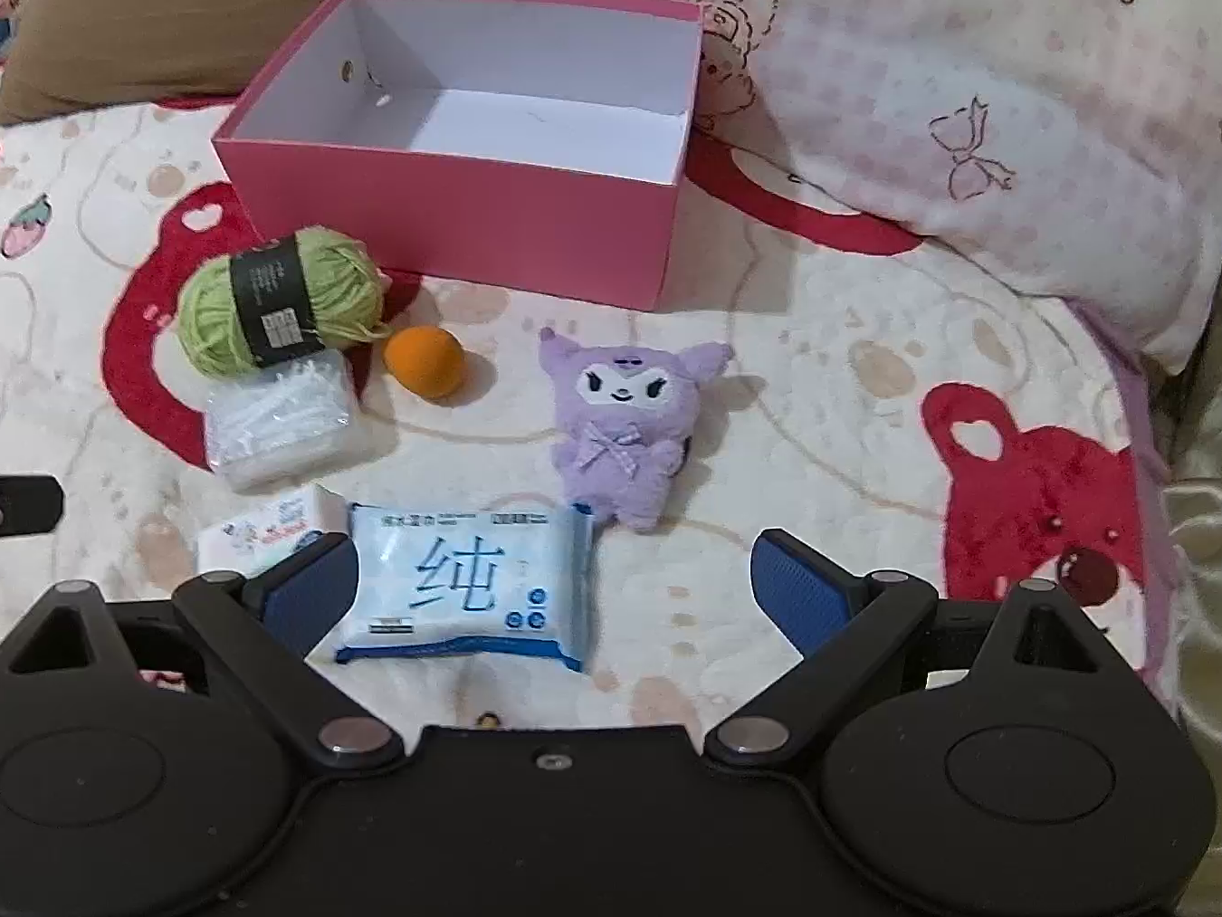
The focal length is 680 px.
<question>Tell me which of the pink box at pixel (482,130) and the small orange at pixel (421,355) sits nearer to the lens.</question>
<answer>small orange</answer>
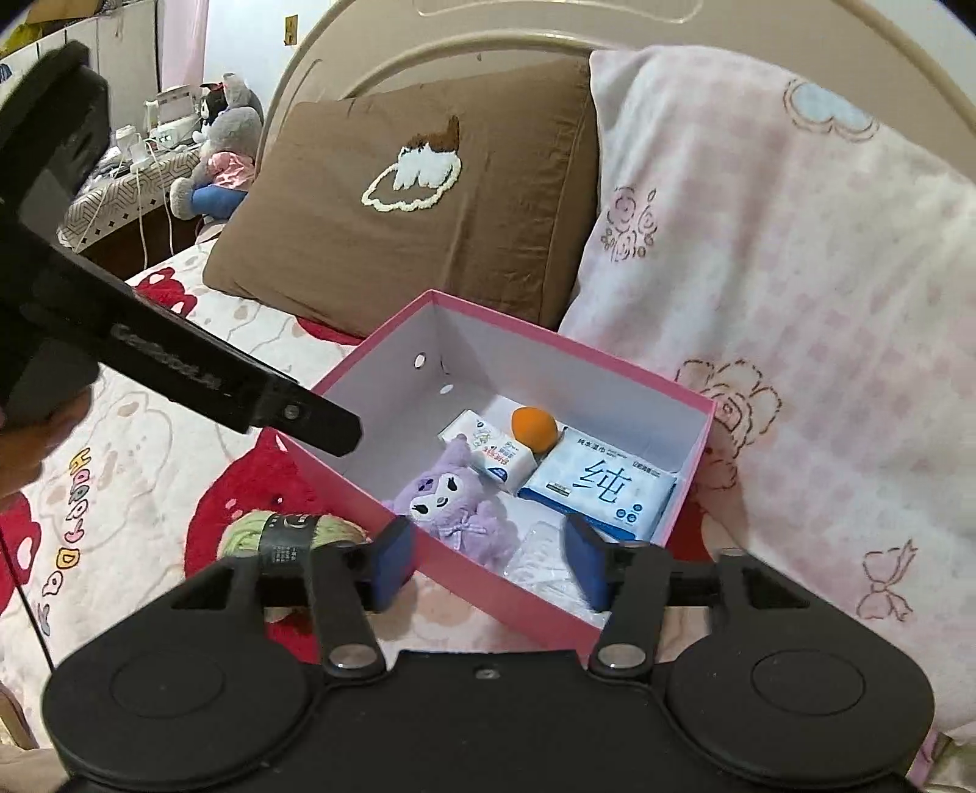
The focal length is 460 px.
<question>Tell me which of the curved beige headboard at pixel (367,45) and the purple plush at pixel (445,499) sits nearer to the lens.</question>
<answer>purple plush</answer>
